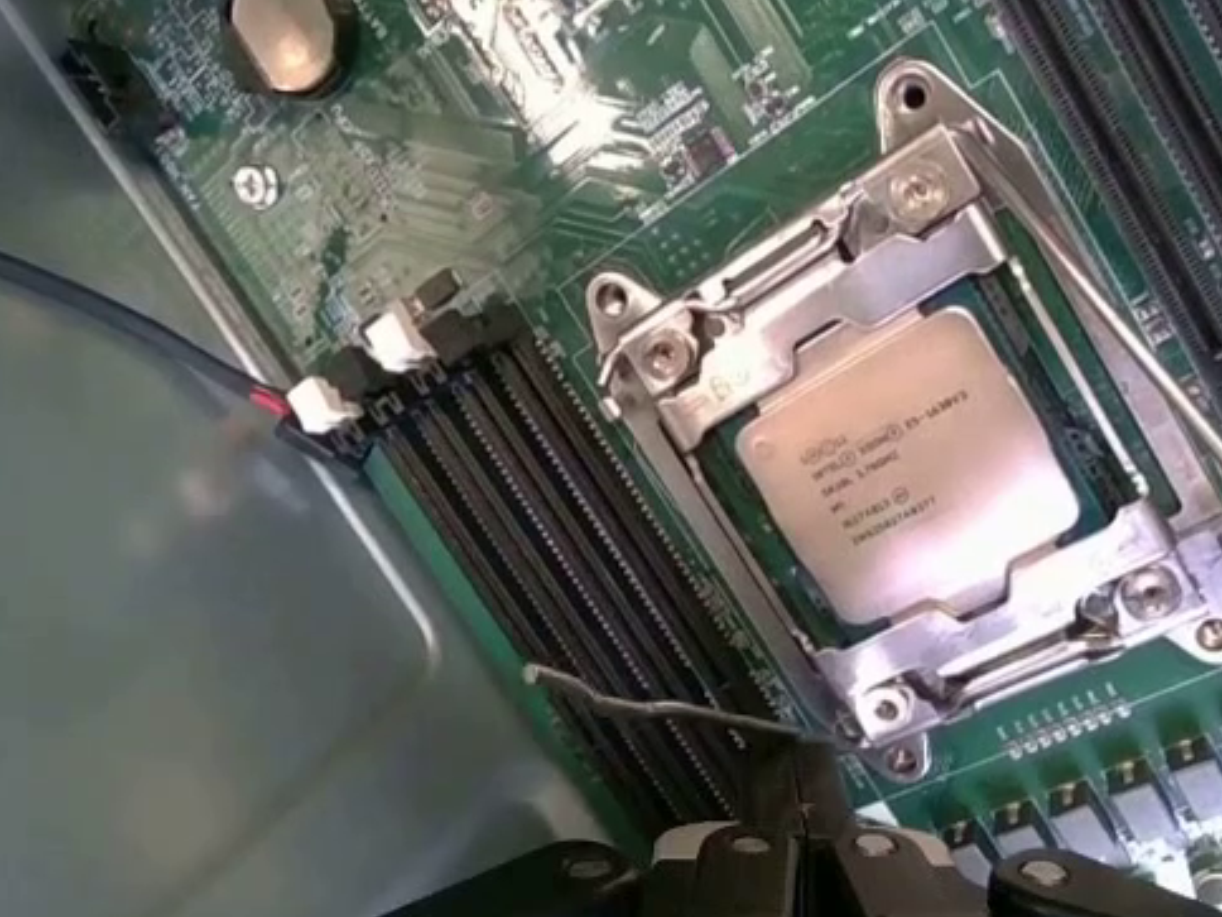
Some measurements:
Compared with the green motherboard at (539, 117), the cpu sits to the right in the photo.
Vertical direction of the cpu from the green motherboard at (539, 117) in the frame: down
